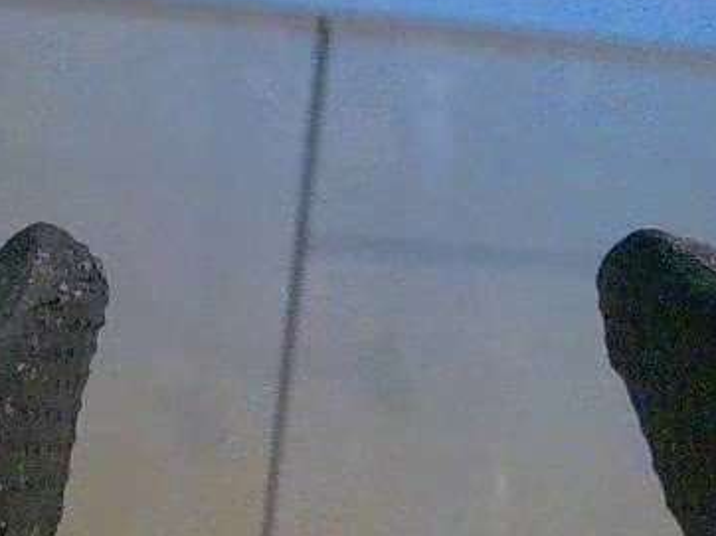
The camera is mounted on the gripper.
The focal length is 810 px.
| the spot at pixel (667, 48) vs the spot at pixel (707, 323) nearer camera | The spot at pixel (707, 323) |
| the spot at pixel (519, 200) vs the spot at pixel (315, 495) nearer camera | The spot at pixel (519, 200) |
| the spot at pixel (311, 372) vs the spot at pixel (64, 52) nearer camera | The spot at pixel (64, 52) |
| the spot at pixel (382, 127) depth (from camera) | 40.5 cm |
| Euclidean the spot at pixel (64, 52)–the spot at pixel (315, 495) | 30.4 cm |
